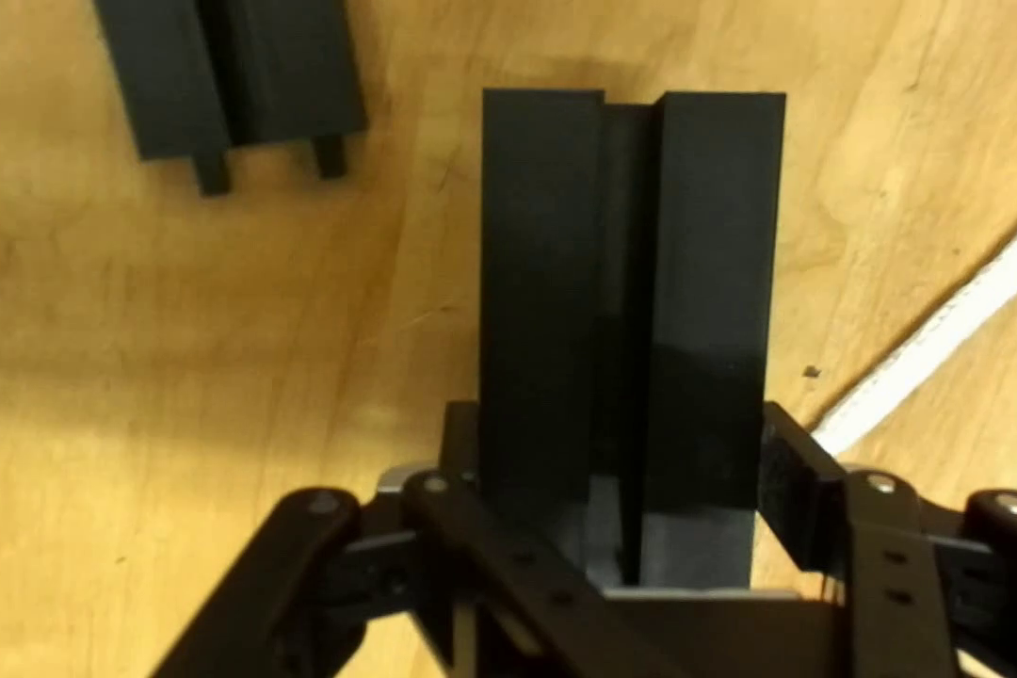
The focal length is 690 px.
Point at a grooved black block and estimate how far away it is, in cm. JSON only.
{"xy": [238, 72], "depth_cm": 19.7}
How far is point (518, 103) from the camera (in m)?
0.13
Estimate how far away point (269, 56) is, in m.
0.20
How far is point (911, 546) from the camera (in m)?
0.10
